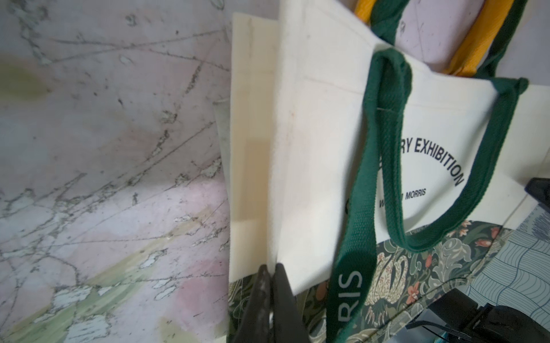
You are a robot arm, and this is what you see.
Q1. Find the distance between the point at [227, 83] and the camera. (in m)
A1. ~0.114 metres.

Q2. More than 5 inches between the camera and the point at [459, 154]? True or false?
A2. True.

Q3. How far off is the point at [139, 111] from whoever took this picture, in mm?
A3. ~101 millimetres.

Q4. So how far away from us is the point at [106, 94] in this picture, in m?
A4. ~0.094 metres.

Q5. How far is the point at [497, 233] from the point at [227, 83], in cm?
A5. ~48.3 centimetres.

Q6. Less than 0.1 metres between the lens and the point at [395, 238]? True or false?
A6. False.

